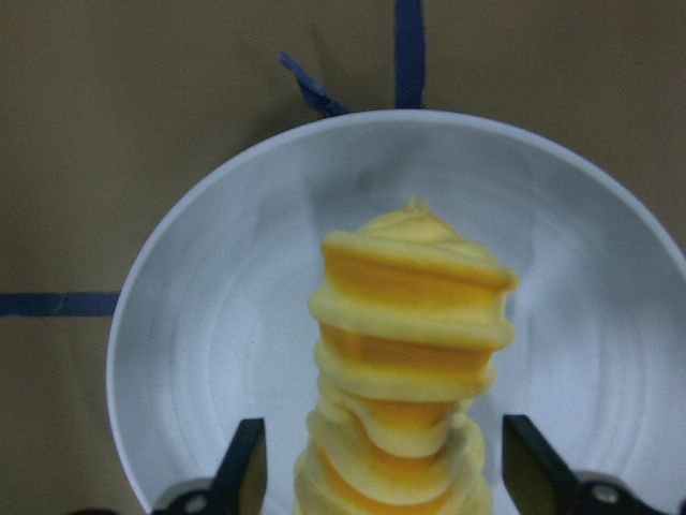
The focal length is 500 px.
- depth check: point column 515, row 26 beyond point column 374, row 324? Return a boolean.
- true
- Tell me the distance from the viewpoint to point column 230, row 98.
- 173 millimetres
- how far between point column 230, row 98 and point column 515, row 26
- 96 millimetres
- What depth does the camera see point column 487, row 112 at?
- 165 millimetres
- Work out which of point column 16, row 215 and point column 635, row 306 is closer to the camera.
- point column 635, row 306
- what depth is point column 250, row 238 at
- 176 millimetres
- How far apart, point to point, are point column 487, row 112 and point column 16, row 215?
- 179 millimetres
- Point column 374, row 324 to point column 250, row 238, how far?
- 64 millimetres
